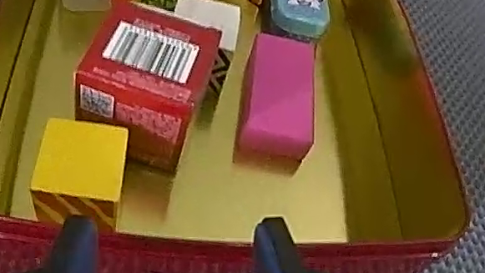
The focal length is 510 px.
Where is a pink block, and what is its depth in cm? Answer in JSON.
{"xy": [275, 101], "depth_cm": 22.1}
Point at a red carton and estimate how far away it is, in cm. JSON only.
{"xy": [144, 76], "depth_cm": 18.3}
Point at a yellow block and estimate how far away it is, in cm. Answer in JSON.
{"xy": [82, 164], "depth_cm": 17.1}
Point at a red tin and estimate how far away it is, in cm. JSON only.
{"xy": [206, 267], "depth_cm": 15.4}
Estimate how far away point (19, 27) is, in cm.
22.1
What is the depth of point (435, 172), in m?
0.18
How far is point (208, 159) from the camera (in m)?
0.22
